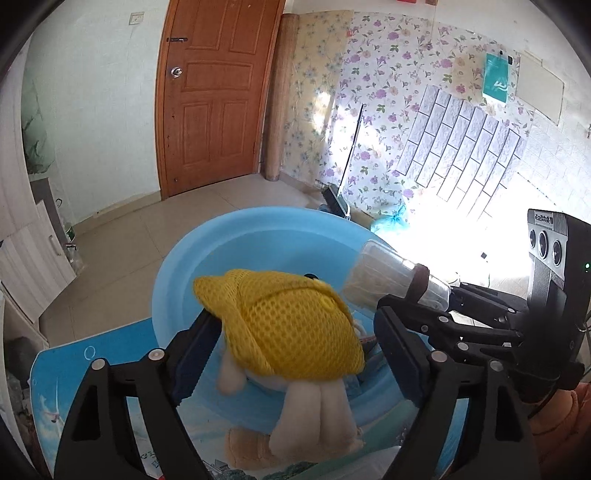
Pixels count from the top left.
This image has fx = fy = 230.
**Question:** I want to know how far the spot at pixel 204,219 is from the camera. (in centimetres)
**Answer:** about 130.7 centimetres

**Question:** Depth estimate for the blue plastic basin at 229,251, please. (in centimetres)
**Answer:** about 25.5 centimetres

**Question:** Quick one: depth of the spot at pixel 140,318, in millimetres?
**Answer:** about 738 millimetres

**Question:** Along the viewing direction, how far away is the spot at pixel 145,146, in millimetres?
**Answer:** about 1080 millimetres

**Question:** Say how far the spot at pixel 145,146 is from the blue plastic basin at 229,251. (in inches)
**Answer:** about 53.3 inches

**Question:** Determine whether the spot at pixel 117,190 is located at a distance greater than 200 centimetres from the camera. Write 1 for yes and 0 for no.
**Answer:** 0

